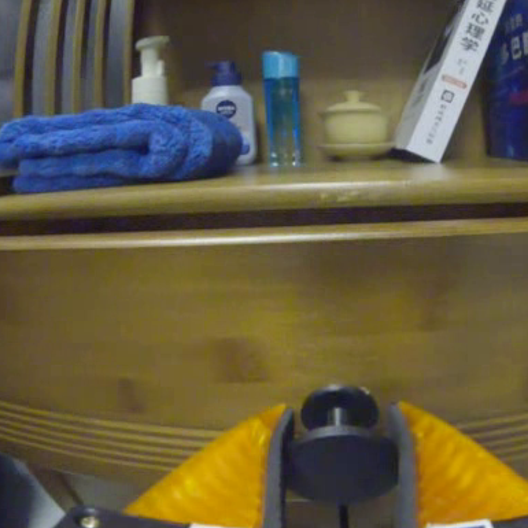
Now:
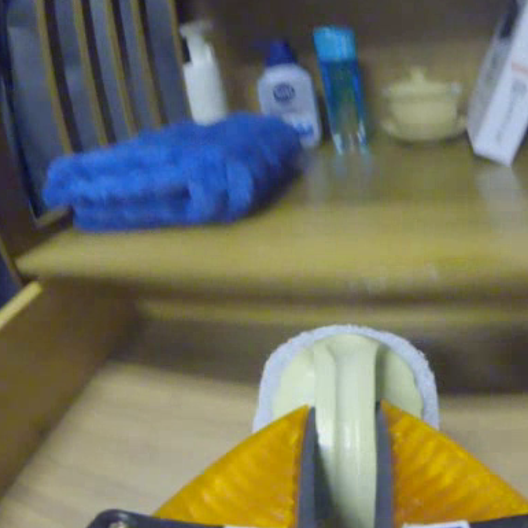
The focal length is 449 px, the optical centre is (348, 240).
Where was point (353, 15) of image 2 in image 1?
[297, 47]
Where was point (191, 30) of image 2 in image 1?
[146, 45]
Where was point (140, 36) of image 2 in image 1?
[100, 39]
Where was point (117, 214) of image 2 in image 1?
[65, 168]
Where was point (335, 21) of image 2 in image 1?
[281, 47]
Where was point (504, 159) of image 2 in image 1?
[433, 156]
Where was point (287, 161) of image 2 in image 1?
[232, 147]
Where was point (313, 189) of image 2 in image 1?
[257, 171]
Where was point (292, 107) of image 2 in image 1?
[230, 122]
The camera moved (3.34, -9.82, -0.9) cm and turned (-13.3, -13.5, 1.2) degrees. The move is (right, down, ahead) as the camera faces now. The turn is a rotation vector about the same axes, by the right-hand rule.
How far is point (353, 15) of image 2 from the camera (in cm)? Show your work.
Same point in image 1: (297, 47)
Lens distortion: too large to triangulate
Depth ≈ 45.9 cm
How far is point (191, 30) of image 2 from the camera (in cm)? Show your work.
Same point in image 1: (146, 45)
Lens distortion: too large to triangulate
Depth ≈ 42.7 cm
